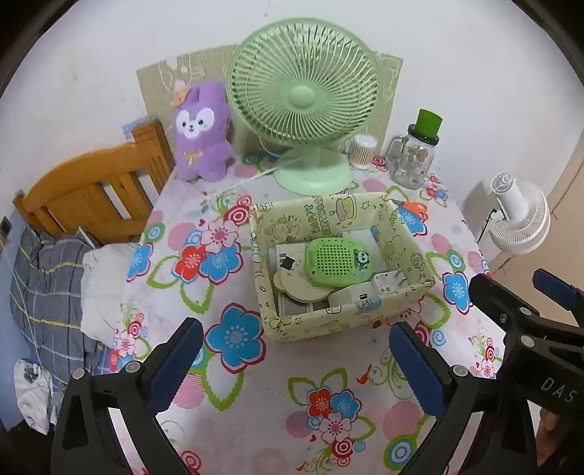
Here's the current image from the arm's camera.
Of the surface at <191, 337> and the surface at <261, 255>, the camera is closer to the surface at <191, 337>.
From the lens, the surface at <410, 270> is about 25.9 centimeters away.
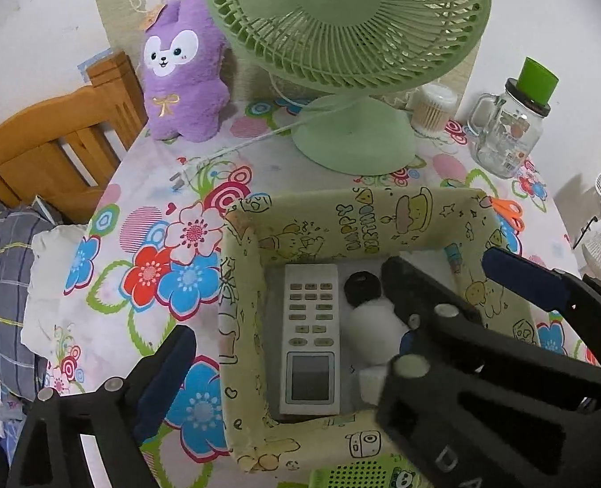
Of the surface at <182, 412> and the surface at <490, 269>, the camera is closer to the surface at <490, 269>.
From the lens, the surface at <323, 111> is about 33.8 centimeters away.
